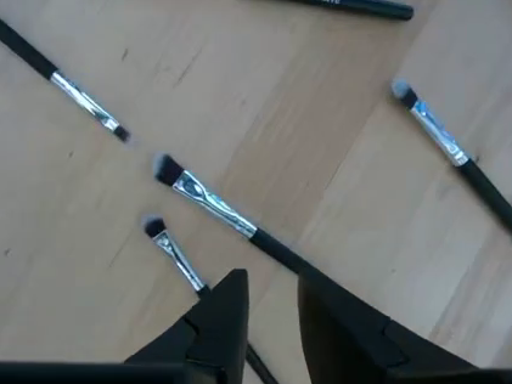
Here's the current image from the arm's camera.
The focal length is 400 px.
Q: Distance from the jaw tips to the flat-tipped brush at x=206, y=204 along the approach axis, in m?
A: 0.067
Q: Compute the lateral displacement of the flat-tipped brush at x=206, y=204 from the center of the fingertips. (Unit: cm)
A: left 2.3
